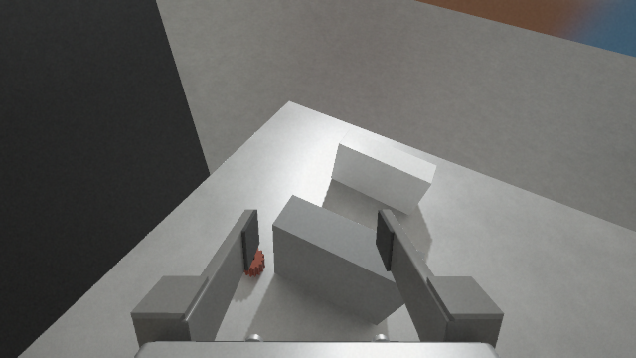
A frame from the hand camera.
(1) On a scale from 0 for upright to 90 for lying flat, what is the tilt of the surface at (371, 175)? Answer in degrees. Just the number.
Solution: 0
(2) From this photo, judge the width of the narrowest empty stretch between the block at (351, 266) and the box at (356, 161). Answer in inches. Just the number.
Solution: 4.6
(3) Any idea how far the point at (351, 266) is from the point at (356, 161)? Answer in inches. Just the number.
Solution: 6.6
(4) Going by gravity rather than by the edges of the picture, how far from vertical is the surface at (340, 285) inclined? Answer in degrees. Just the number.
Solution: 0
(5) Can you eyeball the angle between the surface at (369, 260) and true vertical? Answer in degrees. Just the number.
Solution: 90
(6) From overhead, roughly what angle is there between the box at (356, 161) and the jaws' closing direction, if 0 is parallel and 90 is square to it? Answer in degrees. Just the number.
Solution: 28
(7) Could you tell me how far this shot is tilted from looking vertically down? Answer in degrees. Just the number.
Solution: 41
